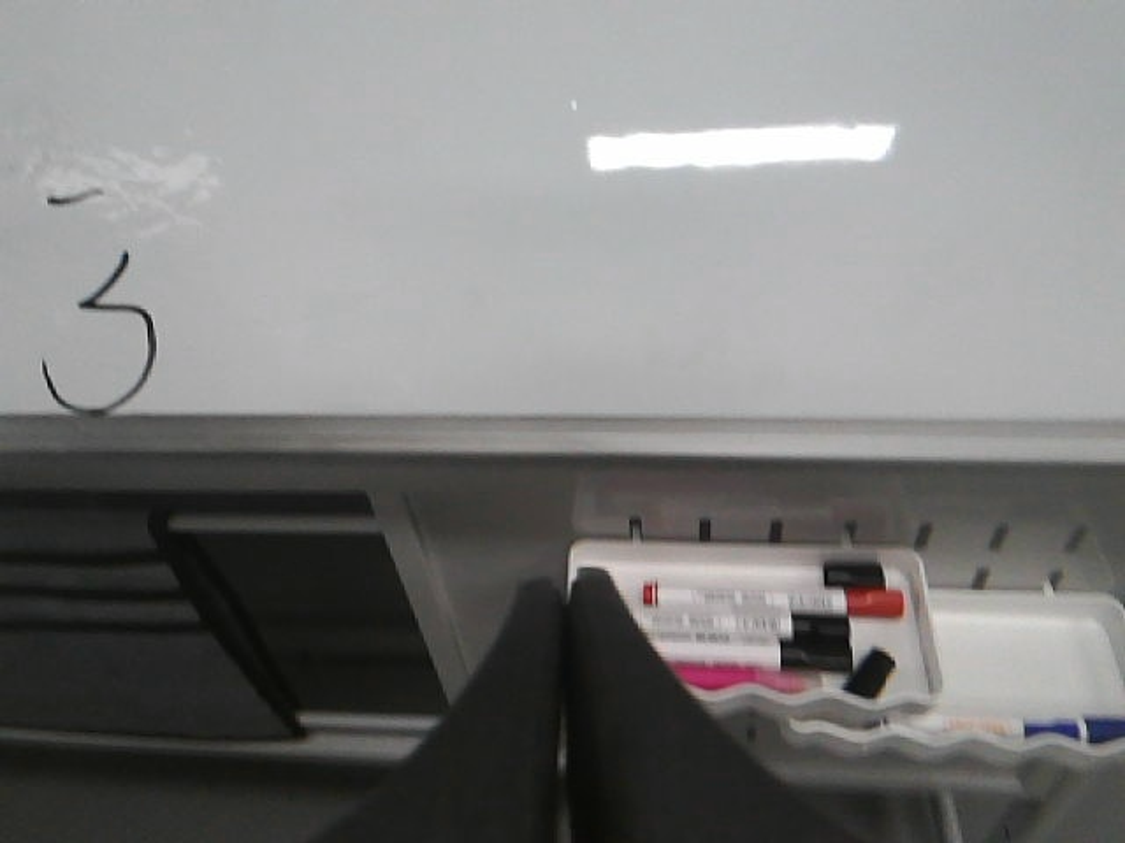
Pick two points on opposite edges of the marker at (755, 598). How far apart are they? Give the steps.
True span ≈ 14.3 cm
Edge pixels: (642, 595), (903, 604)
Span in pixels = √((903 - 642)² + (604 - 595)²) = 261 px
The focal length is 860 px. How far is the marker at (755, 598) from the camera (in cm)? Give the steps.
Depth = focal length · true span / span in pixels = 860 · 14.3 / 261 = 47.1 cm
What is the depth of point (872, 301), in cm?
36.2
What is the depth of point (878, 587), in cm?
48.3
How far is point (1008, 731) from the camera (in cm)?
46.0
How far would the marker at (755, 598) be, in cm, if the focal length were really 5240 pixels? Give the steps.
Depth = focal length · true span / span in pixels = 5240 · 14.3 / 261 = 287.1 cm
